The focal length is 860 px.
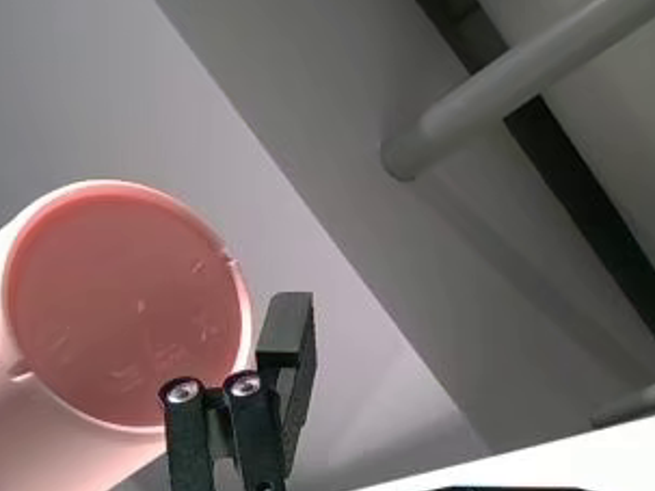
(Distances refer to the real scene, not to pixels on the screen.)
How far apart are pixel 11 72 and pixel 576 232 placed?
0.65 m

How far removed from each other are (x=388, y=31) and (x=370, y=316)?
1.166 ft

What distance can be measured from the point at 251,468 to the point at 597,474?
458mm

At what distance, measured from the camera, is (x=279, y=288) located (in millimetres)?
796

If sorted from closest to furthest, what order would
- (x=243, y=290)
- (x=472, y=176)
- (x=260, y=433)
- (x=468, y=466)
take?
1. (x=260, y=433)
2. (x=243, y=290)
3. (x=468, y=466)
4. (x=472, y=176)

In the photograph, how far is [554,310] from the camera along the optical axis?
36.11 inches

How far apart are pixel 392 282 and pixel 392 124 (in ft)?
0.62

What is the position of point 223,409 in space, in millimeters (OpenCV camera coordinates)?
(-17, 28, 149)

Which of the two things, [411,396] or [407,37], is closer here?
[411,396]

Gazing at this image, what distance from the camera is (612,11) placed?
0.67m

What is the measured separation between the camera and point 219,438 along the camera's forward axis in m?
0.15

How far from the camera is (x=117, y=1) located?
0.75 metres

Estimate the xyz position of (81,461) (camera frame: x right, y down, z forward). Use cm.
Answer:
(-4.7, 4.2, 17.5)

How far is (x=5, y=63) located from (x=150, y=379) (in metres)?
0.78

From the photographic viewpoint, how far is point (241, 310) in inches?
7.41

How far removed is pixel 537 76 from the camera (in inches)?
28.46

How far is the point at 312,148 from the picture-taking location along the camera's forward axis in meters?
0.77

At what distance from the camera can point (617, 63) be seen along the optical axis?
2.918 ft

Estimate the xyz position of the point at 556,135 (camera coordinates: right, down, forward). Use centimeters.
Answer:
(27.8, -13.4, 100.6)

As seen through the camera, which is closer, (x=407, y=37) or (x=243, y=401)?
(x=243, y=401)

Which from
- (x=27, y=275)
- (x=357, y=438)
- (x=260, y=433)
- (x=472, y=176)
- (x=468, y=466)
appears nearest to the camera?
(x=260, y=433)

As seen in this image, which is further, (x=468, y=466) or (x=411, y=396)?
(x=411, y=396)

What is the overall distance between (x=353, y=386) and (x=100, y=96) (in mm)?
356
